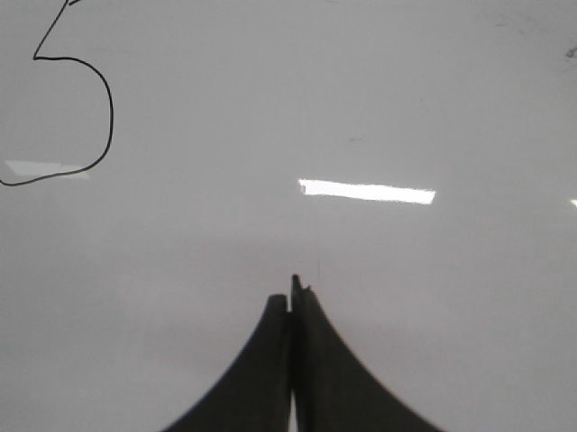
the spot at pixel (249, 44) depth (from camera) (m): 0.33
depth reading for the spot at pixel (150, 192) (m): 0.33
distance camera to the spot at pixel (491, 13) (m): 0.32
